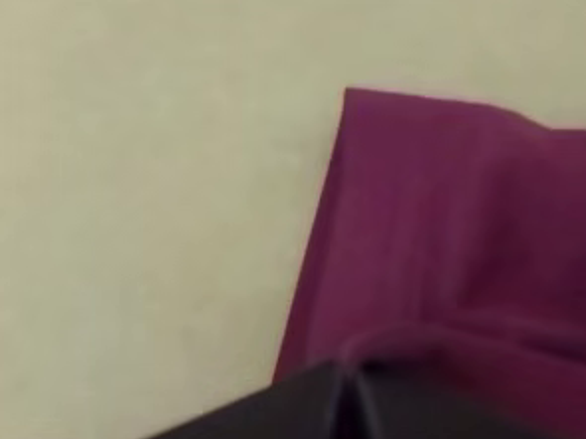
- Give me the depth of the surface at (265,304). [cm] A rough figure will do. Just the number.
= 21
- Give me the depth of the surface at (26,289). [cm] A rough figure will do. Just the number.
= 21
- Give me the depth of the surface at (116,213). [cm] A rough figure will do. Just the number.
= 22
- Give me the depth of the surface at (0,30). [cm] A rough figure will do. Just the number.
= 25
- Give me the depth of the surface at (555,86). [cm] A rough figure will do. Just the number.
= 24
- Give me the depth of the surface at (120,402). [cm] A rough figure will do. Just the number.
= 20
